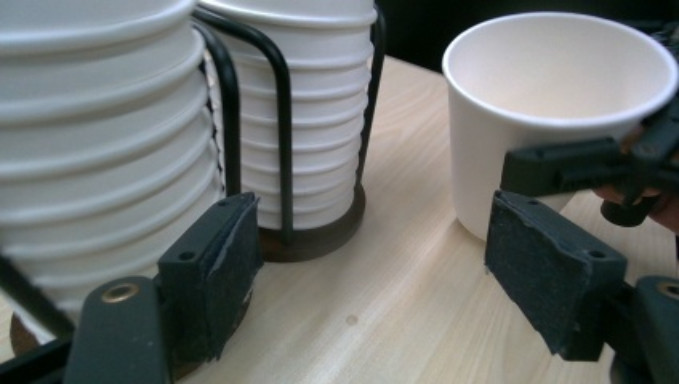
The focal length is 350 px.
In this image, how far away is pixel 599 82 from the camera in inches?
6.76

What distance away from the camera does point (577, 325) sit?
0.07m

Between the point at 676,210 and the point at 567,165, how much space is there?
0.10 meters

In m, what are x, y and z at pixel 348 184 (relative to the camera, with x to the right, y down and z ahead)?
(0.006, -0.004, 0.210)

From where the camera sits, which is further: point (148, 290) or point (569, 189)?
point (569, 189)

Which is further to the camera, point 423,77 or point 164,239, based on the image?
point 423,77

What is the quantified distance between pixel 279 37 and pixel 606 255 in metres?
0.13

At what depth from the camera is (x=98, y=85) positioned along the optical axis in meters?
0.08

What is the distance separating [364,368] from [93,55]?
15.9cm

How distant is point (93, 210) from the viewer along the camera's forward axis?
0.310ft

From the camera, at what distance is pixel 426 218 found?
249 mm

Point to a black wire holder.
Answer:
[281,151]

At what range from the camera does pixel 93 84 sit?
8.1 centimetres

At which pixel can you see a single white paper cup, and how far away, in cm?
[553, 103], 18.6 cm

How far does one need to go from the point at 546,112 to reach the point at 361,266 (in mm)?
136

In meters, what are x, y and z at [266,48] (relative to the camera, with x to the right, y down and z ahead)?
(-0.028, -0.055, 0.134)

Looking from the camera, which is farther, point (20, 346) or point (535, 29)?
point (535, 29)

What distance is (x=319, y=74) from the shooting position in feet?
0.51

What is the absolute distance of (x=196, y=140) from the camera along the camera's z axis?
117 millimetres

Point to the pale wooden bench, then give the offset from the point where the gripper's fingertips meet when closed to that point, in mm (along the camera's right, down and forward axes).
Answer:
[401, 264], offset (28, 39, 102)
